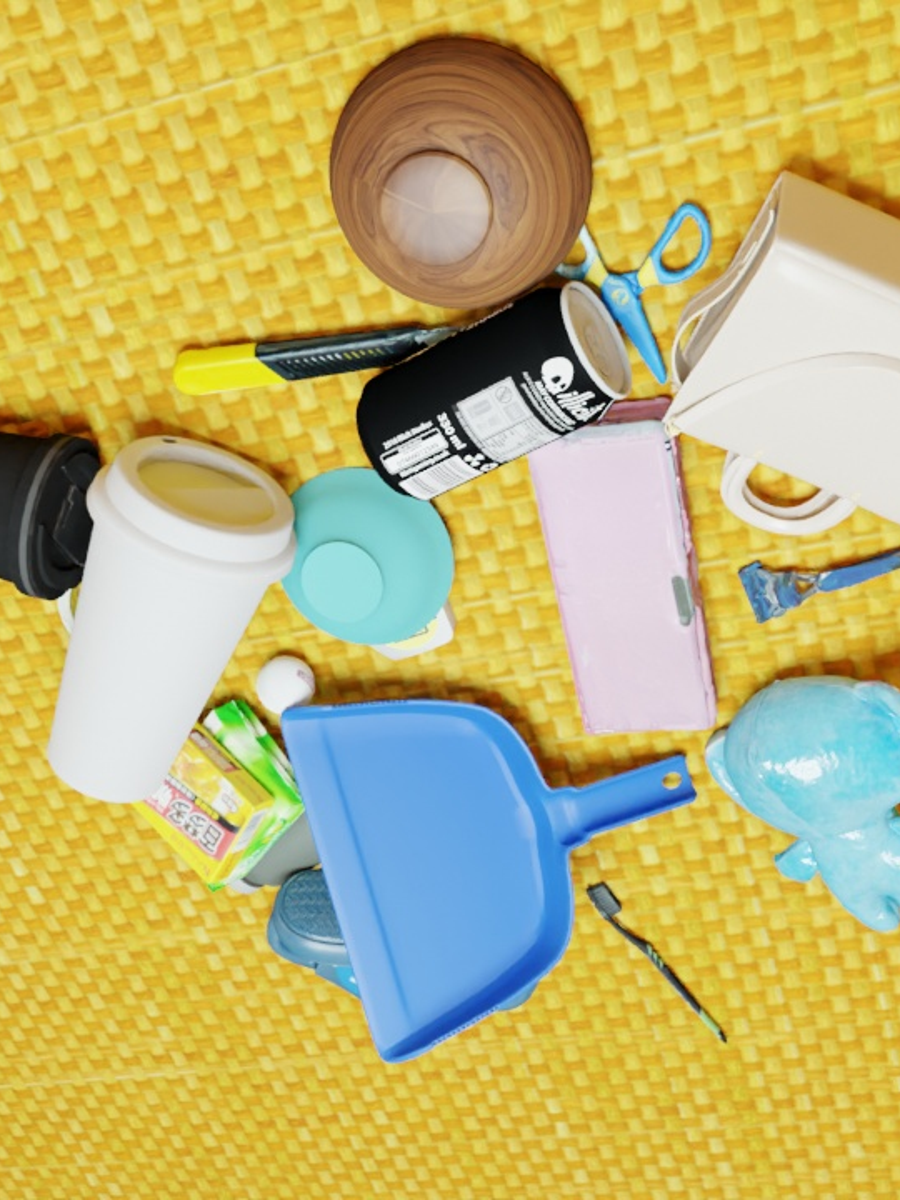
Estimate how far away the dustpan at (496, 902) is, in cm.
104.0
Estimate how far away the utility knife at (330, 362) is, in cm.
91.9
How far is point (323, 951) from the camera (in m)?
1.141
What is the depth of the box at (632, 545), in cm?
96.0
